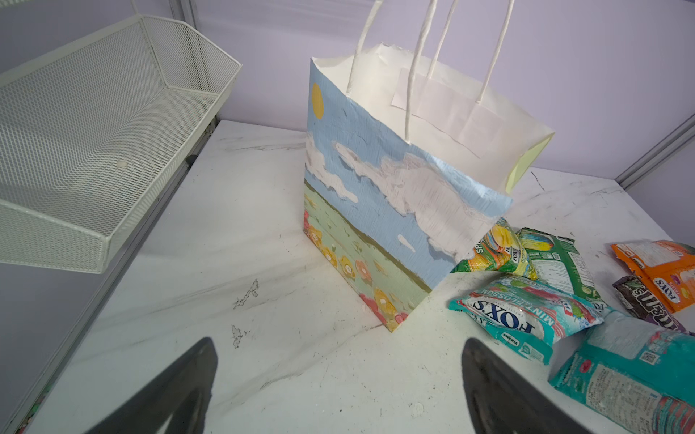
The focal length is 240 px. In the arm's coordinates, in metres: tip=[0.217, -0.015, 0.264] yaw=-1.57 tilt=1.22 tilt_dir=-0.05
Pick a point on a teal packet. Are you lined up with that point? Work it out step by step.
Teal packet: at (628, 374)
Spot straight below the gripper: (307, 421)
Gap right in the image ≈ 0.364 m
Gap up in the image ≈ 0.035 m
Image right, in the arm's axes = (cos(yaw), sin(yaw)) = (cos(-1.57), sin(-1.57)) = (0.001, -1.000)
Image up, in the arm's axes = (-sin(yaw), cos(yaw)) = (1.000, 0.001)
Move = gap right × image right + gap up × image up = 0.364 × (0.001, -1.000) + 0.035 × (1.000, 0.001) = (0.035, -0.364) m
New position = tip + move = (0.217, -0.015) + (0.035, -0.364) = (0.252, -0.379) m
Length of the move = √(0.035² + (-0.364)²) = 0.366 m
Lined up (within 0.02 m)? 0.366 ≥ 0.02, so no
